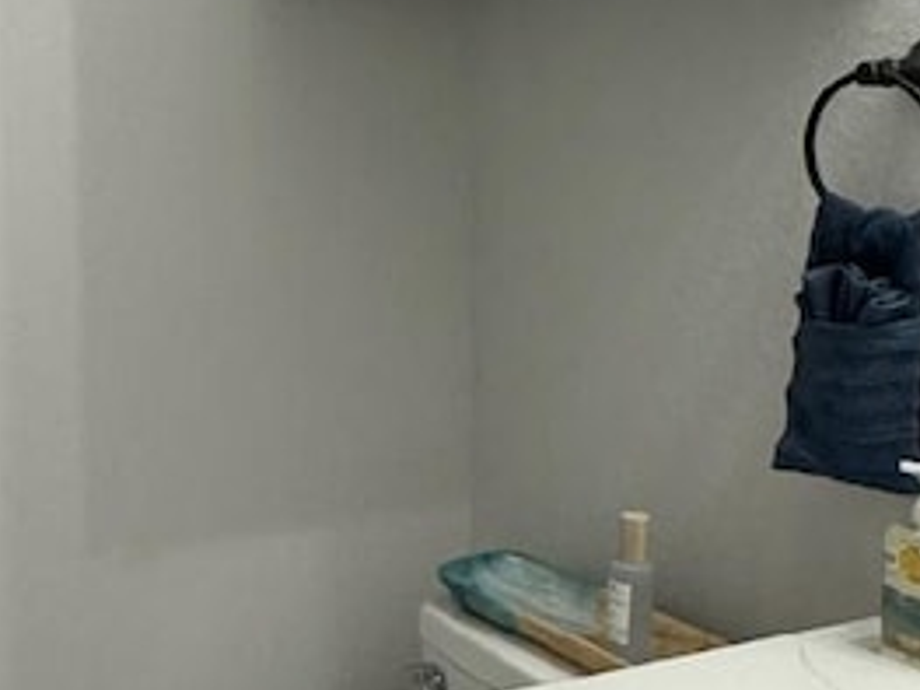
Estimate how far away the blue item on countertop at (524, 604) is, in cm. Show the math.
Opposite edges: (438, 573), (608, 645)
Actual size ~ 20.6 cm
Size in pixels = sqrt((608 - 438)**2 + (645 - 573)**2) = 185 px
Focal length ~ 1790 px
Distance = focal length * actual size / size in pixels = 1790 * 20.6 / 185 = 199.3 cm
